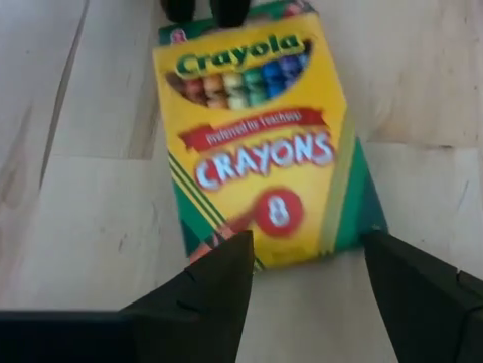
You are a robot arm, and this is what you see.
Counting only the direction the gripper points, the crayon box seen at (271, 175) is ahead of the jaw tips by 1 cm.
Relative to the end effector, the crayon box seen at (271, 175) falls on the left.
